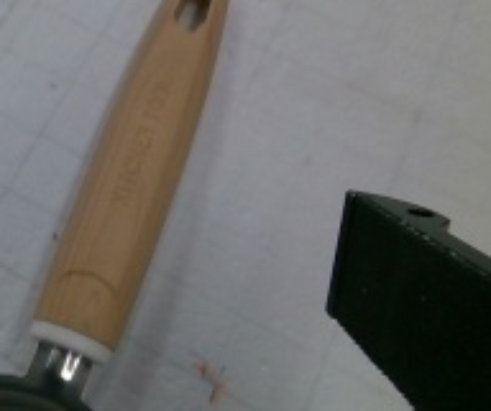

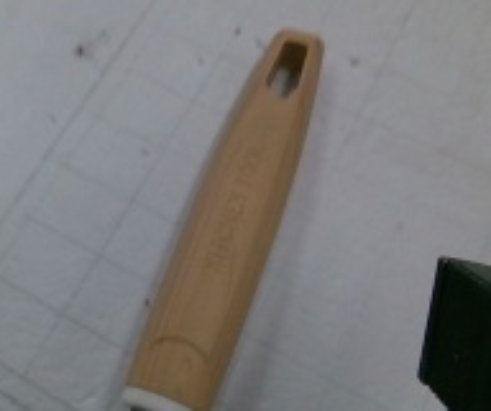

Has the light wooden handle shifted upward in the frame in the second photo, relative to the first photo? no
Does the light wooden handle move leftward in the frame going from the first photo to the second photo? no
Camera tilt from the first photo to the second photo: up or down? up
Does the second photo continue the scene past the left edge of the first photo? yes
